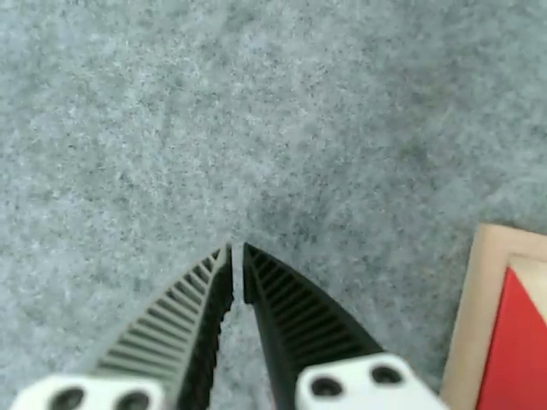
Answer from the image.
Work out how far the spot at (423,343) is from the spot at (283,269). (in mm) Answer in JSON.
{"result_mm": 80}
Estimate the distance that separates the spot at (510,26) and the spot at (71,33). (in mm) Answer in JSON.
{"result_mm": 173}
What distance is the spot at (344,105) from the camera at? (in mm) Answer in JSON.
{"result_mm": 153}
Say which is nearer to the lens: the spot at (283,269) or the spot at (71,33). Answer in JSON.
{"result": "spot at (283,269)"}
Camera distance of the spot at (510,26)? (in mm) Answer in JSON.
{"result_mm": 157}
